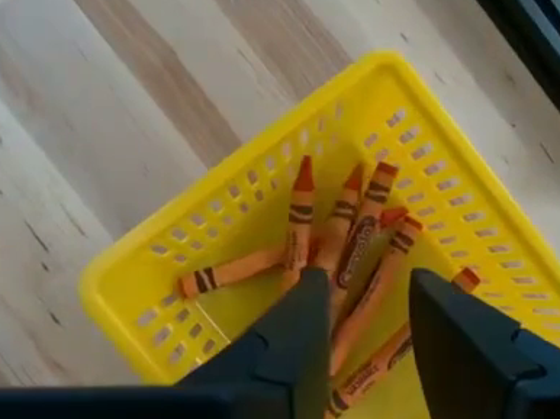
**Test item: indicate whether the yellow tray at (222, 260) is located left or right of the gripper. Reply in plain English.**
Left for the yellow tray at (222, 260).

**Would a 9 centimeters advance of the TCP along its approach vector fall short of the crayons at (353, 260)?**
No.

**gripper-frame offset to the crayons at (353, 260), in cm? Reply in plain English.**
It's 0.3 centimeters left, 2.4 centimeters down and 6.2 centimeters forward.

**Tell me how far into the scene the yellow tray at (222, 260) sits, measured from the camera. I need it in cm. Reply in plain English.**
17.9 centimeters.

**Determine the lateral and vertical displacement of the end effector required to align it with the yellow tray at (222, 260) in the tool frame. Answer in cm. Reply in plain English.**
Move 5.3 centimeters left and 2.6 centimeters down.

